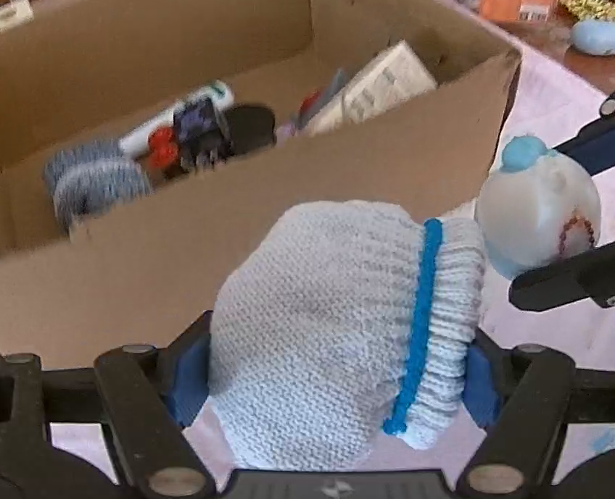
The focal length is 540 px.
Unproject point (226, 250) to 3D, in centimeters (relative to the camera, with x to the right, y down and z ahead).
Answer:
(-3.5, 0.1, 23.1)

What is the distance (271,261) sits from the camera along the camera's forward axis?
5.23 inches

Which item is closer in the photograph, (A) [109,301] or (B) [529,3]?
(A) [109,301]

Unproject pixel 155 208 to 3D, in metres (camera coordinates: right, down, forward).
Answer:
(-0.056, -0.014, 0.192)

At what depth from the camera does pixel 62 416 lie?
8.7cm

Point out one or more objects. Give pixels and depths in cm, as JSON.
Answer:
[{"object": "dark cube", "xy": [201, 135], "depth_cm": 32.2}, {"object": "printed leaflet", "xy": [379, 88], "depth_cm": 26.2}, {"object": "rolled knitted glove", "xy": [342, 337], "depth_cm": 11.8}, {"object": "open cardboard box", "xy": [212, 243], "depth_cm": 22.3}]

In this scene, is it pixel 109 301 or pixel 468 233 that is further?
pixel 109 301

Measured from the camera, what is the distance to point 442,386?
0.389ft

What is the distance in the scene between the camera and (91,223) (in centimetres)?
18.1

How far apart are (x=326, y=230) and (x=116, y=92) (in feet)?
0.997

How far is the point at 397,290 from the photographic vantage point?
0.410ft

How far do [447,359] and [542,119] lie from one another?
1.045 ft

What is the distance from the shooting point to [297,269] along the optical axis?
12.9cm

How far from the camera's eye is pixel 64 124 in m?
0.371

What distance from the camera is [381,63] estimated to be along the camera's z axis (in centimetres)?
26.3

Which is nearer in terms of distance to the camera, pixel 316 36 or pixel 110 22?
pixel 110 22

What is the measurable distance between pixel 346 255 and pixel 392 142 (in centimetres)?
12.3

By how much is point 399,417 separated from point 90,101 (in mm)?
344
